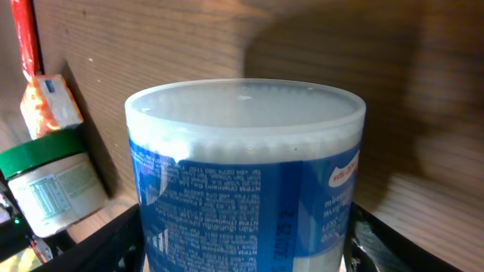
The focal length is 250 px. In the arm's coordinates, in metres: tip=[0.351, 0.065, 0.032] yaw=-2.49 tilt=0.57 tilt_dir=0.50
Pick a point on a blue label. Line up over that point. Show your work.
Blue label: at (237, 217)
Spot straight below the gripper: (285, 176)
Error right in the image ≈ 0.014 m (as if seen from straight overhead; perspective puts the point's pixel left of the landing spot)
Error up in the image ≈ 0.023 m (as if seen from straight overhead; perspective puts the point's pixel below the landing spot)
Image right, in the arm's axes = (cos(yaw), sin(yaw)) = (cos(-2.49), sin(-2.49)) = (-0.795, -0.606)
Image up, in the arm's axes = (-sin(yaw), cos(yaw)) = (0.606, -0.795)
Move = error right × image right + error up × image up = 0.014 × (-0.795, -0.606) + 0.023 × (0.606, -0.795) = (0.003, -0.027) m
New position = tip + move = (0.351, 0.065) + (0.003, -0.027) = (0.354, 0.038) m
Length of the move = √(0.003² + (-0.027)²) = 0.027 m
Lined up to begin with (within 0.02 m)? 0.027 ≥ 0.02, so no
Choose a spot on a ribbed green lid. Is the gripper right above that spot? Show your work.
Ribbed green lid: at (59, 144)
Spot straight below the gripper: (285, 176)
Error right in the image ≈ -0.213 m
Error up in the image ≈ -0.021 m (as if seen from straight overhead; perspective puts the point's pixel above the landing spot)
Image right, in the arm's axes = (cos(yaw), sin(yaw)) = (cos(-2.49), sin(-2.49)) = (-0.795, -0.606)
Image up, in the arm's axes = (-sin(yaw), cos(yaw)) = (0.606, -0.795)
Move = error right × image right + error up × image up = -0.213 × (-0.795, -0.606) + (-0.021) × (0.606, -0.795) = (0.157, 0.146) m
New position = tip + move = (0.351, 0.065) + (0.157, 0.146) = (0.508, 0.211) m
Length of the move = √(0.157² + 0.146²) = 0.214 m
Lined up (within 0.02 m)? 0.214 ≥ 0.02, so no
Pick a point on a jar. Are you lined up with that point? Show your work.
Jar: at (46, 166)
Spot straight below the gripper: (285, 176)
Error right in the image ≈ -0.208 m
Error up in the image ≈ -0.035 m (as if seen from straight overhead; perspective puts the point's pixel above the landing spot)
Image right, in the arm's axes = (cos(yaw), sin(yaw)) = (cos(-2.49), sin(-2.49)) = (-0.795, -0.606)
Image up, in the arm's axes = (-sin(yaw), cos(yaw)) = (0.606, -0.795)
Move = error right × image right + error up × image up = -0.208 × (-0.795, -0.606) + (-0.035) × (0.606, -0.795) = (0.144, 0.154) m
New position = tip + move = (0.351, 0.065) + (0.144, 0.154) = (0.495, 0.219) m
Length of the move = √(0.144² + 0.154²) = 0.211 m
Lined up (within 0.02 m)? 0.211 ≥ 0.02, so no
